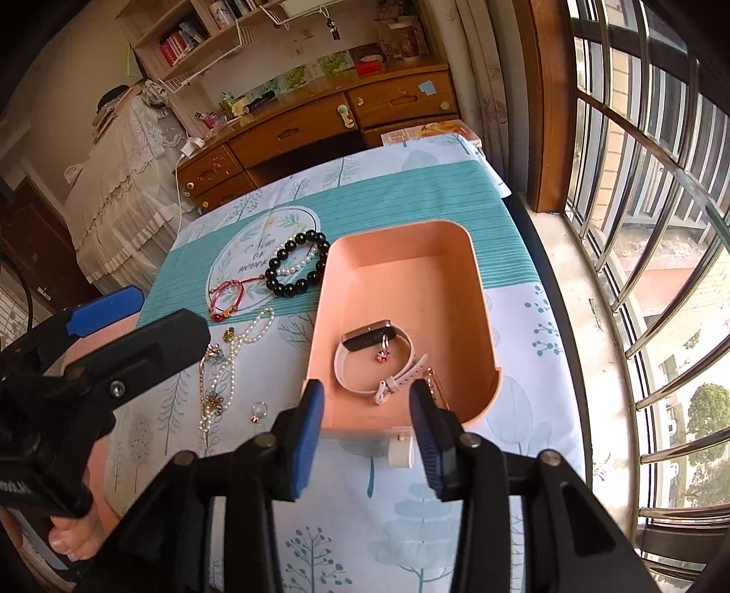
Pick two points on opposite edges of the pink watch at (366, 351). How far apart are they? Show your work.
True size ≈ 6.1 cm
Endpoints: (349, 332), (400, 387)
Size in pixels = √((400 − 349)² + (387 − 332)²) = 75 px
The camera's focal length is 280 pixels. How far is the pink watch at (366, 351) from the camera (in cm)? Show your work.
Depth = focal length × true size ÷ size in pixels = 280 × 6.1 ÷ 75 = 22.8 cm
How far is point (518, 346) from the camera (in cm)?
19.9
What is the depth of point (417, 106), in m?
0.701
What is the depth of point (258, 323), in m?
0.304
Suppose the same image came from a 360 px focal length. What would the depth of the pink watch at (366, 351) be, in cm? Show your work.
Depth = focal length × true size ÷ size in pixels = 360 × 6.1 ÷ 75 = 29.3 cm
